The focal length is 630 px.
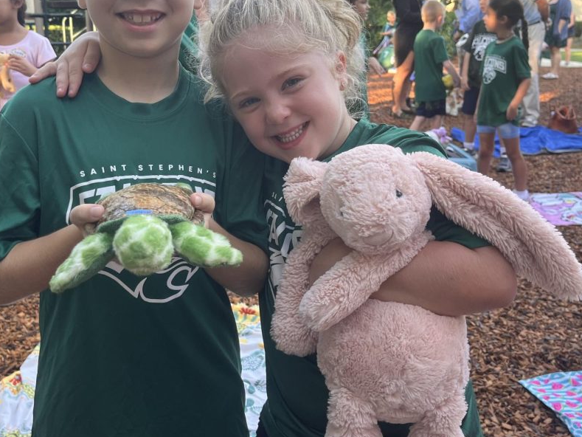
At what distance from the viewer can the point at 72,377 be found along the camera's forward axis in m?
1.49

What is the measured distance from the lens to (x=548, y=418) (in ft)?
9.88

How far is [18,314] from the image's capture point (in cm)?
391

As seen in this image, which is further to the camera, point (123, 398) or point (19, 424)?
point (19, 424)

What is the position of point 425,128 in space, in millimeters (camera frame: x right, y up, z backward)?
(1792, 1206, -8424)

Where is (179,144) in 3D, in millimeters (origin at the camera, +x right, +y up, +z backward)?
(-263, 176, -1483)

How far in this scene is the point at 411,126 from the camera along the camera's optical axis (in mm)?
8517

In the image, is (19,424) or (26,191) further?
(19,424)

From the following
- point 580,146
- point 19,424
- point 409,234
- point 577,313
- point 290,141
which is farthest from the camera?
point 580,146

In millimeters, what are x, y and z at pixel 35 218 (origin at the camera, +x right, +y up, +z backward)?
(-577, 0, -1415)

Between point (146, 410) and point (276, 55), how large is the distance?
34.9 inches

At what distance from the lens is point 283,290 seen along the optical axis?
4.50 ft

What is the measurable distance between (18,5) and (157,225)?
3.78 meters

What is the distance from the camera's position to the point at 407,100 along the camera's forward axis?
1056 cm

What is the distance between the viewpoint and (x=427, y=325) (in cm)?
127

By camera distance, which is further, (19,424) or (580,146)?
(580,146)

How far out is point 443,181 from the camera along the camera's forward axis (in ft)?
4.15

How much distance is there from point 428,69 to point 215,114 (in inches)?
270

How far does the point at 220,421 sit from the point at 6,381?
1.99 m

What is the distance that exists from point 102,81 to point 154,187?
45cm

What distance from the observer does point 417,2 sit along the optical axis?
30.5 ft

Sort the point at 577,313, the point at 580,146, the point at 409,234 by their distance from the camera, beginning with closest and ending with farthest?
the point at 409,234 < the point at 577,313 < the point at 580,146

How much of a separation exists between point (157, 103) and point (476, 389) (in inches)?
93.8
